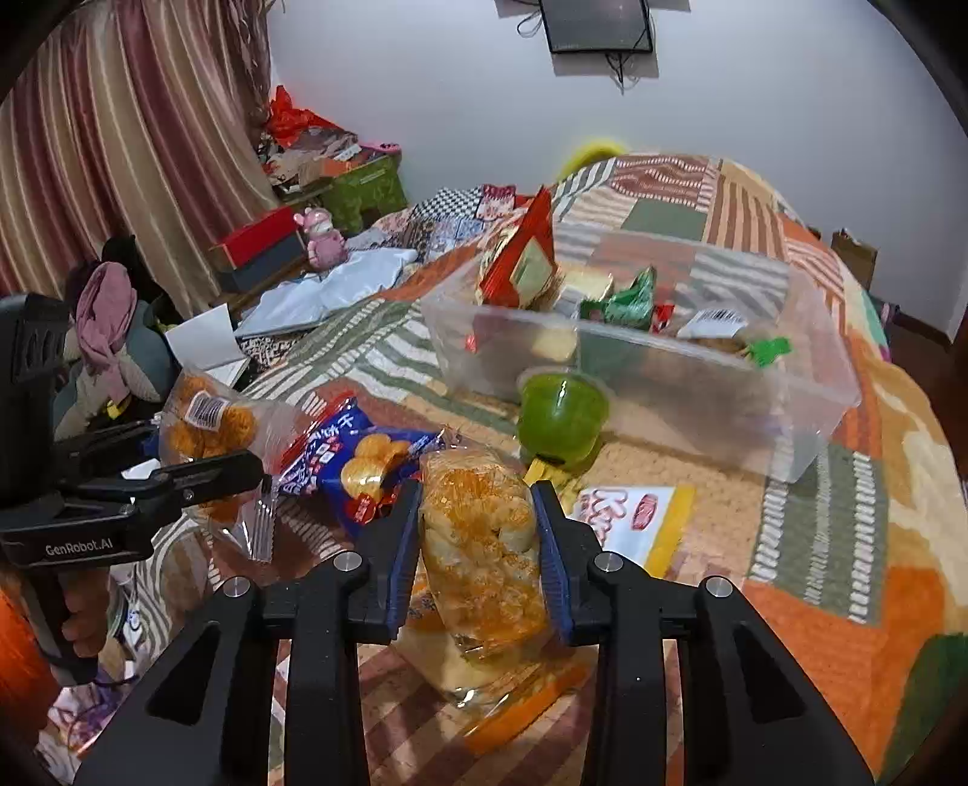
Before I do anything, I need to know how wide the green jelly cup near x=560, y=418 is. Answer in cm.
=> 4.6
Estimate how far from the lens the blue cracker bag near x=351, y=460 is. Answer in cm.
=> 18.5
